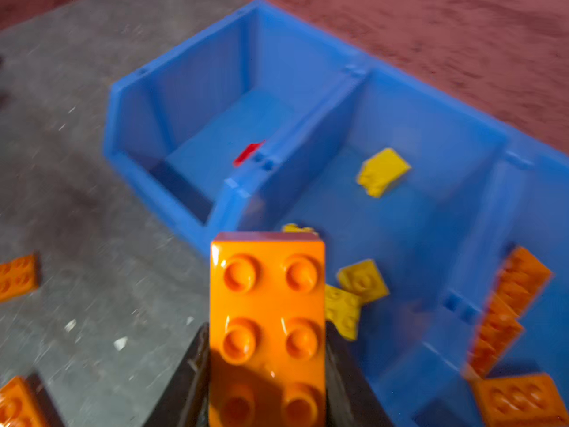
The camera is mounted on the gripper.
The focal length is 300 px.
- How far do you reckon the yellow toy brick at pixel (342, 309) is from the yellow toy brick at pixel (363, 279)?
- 4.3cm.
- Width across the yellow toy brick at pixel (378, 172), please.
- 3.6cm.
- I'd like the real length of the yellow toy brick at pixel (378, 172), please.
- 5.1cm.
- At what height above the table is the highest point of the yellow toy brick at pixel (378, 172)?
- 3.7cm.
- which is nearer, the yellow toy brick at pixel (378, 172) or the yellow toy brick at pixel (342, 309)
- The yellow toy brick at pixel (342, 309).
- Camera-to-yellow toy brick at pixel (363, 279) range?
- 27.1cm.
